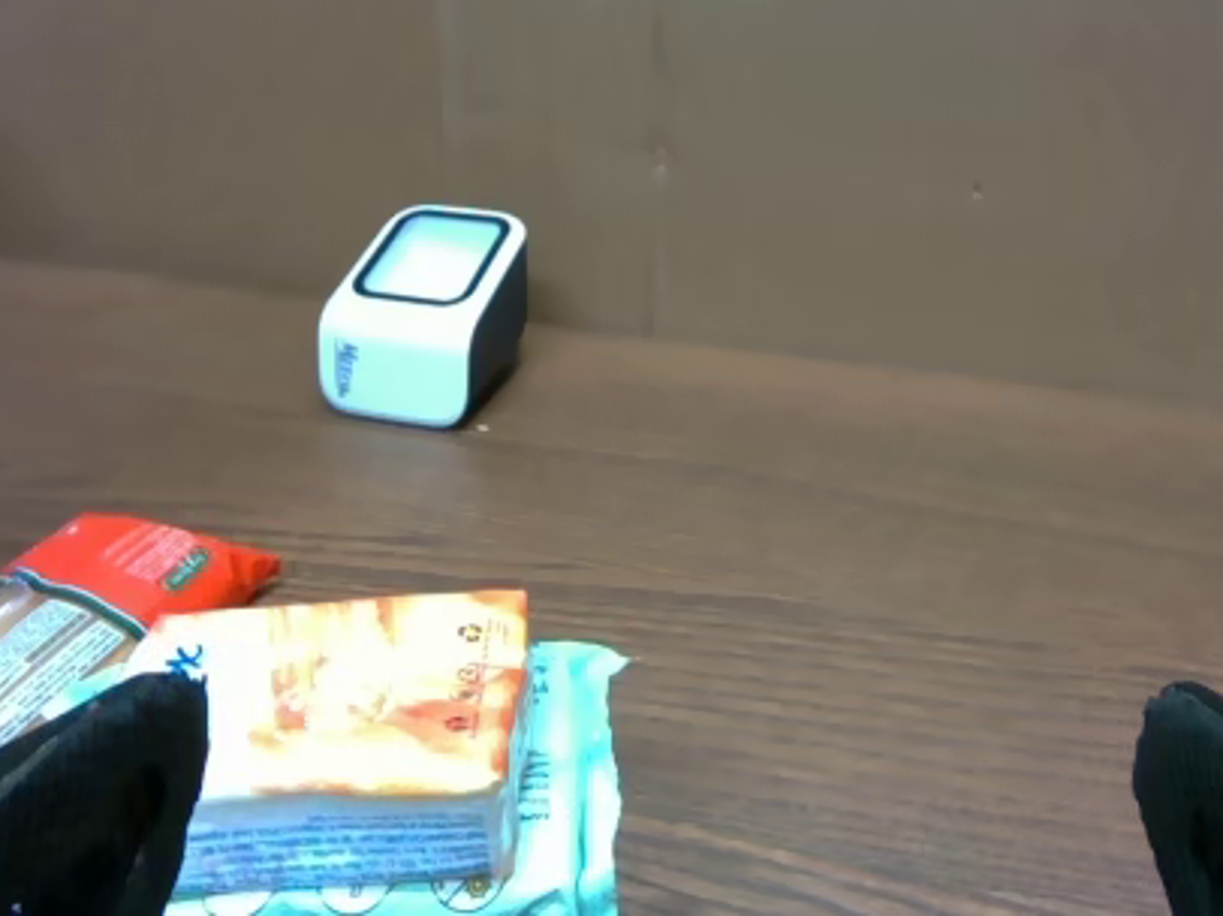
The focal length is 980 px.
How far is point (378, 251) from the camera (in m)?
0.560
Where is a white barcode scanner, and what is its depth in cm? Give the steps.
Pixel: (426, 311)
Edge pixels: (323, 316), (525, 316)
Size in pixels = 525 - 323 = 202 px
Physical size: about 11.4 cm
Distance = focal length * physical size / size in pixels = 980 * 11.4 / 202 = 55.3 cm
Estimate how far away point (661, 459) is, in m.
0.511
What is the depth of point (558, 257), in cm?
65.5
